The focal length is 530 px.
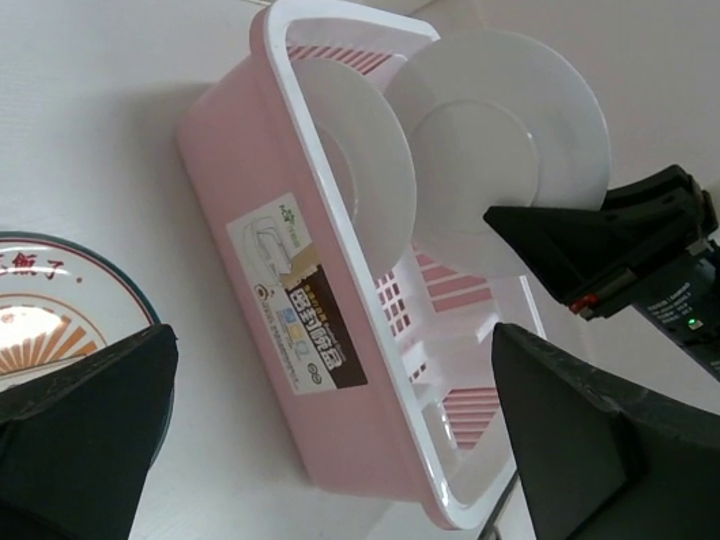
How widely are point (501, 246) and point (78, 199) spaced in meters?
0.30

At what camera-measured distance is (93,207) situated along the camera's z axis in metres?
0.37

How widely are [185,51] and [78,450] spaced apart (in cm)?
46.5

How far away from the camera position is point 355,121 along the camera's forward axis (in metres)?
0.37

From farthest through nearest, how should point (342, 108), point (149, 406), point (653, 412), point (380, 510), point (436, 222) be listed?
point (380, 510), point (436, 222), point (342, 108), point (149, 406), point (653, 412)

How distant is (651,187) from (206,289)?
0.33 m

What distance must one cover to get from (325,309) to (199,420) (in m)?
0.13

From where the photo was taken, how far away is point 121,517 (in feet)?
0.38

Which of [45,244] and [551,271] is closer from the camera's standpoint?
[45,244]

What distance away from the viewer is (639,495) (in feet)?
0.25

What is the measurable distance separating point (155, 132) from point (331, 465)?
0.31 m

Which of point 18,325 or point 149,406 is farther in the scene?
point 18,325

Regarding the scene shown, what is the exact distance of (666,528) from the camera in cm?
6.9

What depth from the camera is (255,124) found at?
37.4cm

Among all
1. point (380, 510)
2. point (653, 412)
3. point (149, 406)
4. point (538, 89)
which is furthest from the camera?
point (380, 510)

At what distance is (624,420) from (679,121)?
2.375ft

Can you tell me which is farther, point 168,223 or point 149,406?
point 168,223

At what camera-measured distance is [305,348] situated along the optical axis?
16.37 inches

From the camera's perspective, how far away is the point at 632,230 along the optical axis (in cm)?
32.0

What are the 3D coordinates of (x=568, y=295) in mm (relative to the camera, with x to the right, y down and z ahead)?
(138, 17, 355)

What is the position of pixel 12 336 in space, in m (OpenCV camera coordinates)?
(-0.204, 0.039, 0.306)

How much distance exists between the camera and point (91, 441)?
10.2cm

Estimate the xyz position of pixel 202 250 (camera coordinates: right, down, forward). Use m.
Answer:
(-0.131, -0.016, 0.441)
